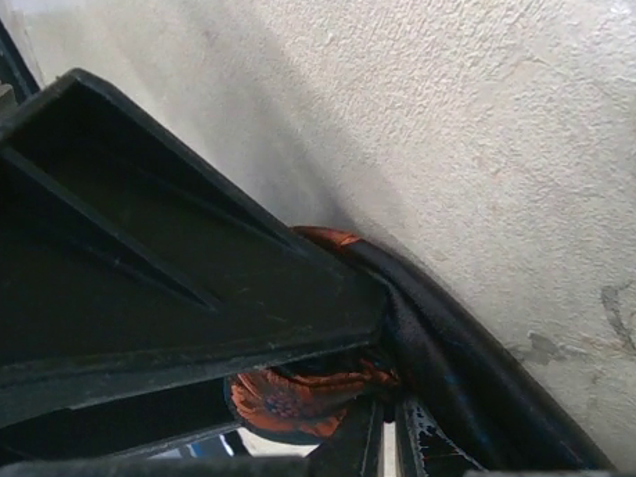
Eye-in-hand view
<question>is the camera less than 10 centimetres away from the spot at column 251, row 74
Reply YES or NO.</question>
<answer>NO</answer>
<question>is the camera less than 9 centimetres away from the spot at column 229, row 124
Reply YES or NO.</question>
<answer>NO</answer>
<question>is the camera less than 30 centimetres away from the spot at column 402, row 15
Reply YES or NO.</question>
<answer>YES</answer>
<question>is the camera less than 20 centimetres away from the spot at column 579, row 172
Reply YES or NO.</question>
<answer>YES</answer>
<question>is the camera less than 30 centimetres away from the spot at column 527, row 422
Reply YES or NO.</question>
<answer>YES</answer>
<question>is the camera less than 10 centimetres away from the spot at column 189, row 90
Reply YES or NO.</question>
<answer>NO</answer>
